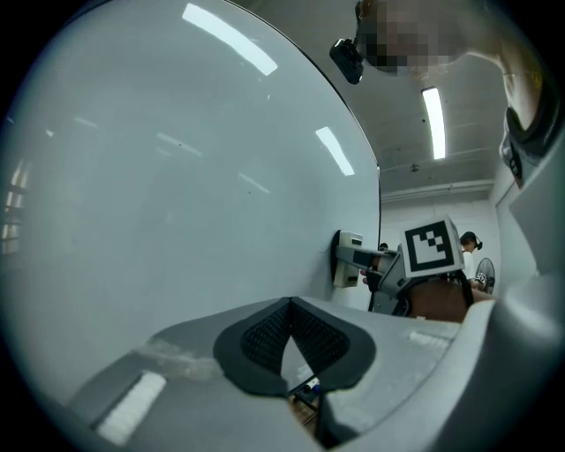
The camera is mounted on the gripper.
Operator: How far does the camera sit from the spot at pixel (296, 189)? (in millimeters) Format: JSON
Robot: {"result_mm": 199}
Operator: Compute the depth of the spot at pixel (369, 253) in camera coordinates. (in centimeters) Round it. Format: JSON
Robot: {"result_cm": 19}
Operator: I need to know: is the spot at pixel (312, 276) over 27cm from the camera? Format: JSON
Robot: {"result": false}
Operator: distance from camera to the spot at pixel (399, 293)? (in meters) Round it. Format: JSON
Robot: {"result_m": 0.13}
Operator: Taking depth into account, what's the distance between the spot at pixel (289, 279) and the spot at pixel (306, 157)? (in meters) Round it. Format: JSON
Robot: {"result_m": 0.21}
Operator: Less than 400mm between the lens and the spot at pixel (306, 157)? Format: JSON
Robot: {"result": true}
